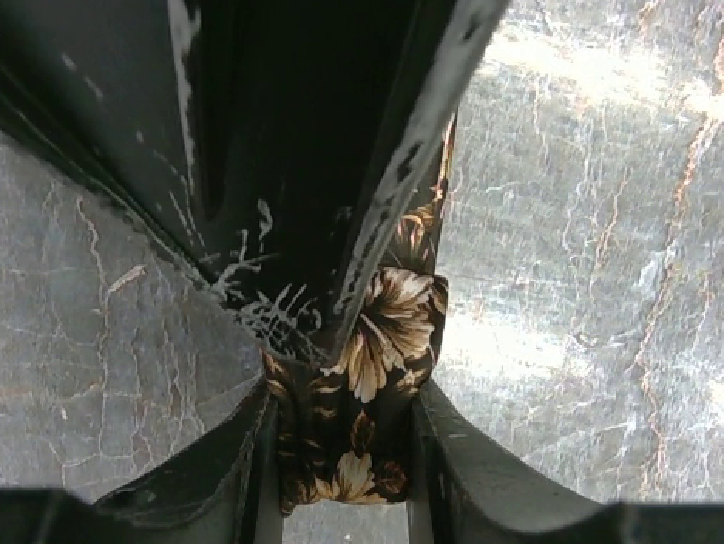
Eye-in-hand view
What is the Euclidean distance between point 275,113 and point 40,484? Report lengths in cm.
13.9 cm.
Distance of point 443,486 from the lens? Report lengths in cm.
8.1 cm.
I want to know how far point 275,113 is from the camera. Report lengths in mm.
66 mm.
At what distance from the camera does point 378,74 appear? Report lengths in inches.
2.4 in.
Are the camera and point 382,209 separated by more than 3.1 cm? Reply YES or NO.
YES.
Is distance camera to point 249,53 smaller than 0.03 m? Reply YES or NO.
NO.
